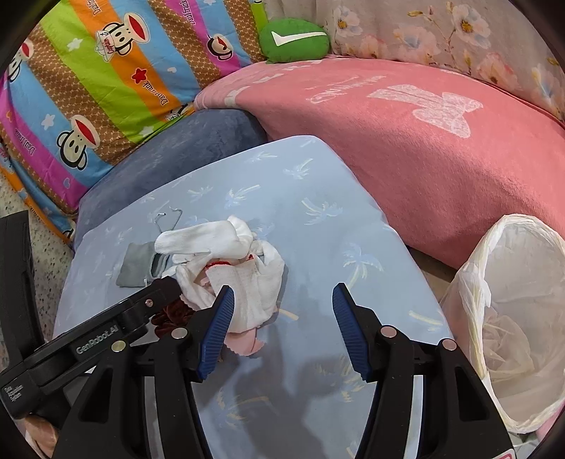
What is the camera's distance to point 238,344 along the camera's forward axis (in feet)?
0.53

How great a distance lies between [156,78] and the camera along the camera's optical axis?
0.59m

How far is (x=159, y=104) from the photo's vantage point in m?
0.67

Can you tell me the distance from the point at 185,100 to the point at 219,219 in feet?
2.73

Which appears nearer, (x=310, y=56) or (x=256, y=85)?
(x=256, y=85)

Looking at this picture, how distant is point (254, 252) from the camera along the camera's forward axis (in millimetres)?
209

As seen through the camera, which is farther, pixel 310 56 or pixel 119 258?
pixel 310 56

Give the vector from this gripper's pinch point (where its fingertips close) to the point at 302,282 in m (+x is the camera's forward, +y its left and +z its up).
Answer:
(0.068, -0.015, -0.005)

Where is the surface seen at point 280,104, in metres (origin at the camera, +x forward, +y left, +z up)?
(0.448, 0.007, 0.313)

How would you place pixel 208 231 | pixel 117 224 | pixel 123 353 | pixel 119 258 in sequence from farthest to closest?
pixel 117 224 > pixel 119 258 > pixel 208 231 > pixel 123 353

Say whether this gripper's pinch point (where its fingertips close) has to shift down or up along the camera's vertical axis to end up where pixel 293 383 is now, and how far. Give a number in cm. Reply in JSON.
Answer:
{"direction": "down", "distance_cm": 7.6}

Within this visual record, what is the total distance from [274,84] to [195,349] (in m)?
0.67

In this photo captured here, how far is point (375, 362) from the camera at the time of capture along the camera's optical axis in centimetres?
6.5

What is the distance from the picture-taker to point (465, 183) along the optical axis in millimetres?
220

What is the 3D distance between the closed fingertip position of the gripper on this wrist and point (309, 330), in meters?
0.06

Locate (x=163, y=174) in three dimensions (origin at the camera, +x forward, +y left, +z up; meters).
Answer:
(0.529, 0.338, 0.176)

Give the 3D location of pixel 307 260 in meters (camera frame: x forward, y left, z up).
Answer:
(0.210, -0.023, -0.023)

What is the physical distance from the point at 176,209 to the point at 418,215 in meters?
0.40

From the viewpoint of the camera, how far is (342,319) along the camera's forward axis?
10.0cm

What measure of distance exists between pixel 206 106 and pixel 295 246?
2.747ft

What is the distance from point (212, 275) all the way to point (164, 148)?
24.98 inches

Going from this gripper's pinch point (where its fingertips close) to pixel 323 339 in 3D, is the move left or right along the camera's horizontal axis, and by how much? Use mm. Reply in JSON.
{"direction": "right", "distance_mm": 30}

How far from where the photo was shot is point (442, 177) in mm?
247

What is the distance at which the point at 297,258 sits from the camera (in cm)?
21.5

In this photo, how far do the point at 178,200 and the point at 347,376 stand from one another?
1.136 feet

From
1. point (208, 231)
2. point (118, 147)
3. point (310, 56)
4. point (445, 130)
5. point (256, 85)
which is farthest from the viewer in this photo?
point (310, 56)

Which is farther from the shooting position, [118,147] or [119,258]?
[118,147]
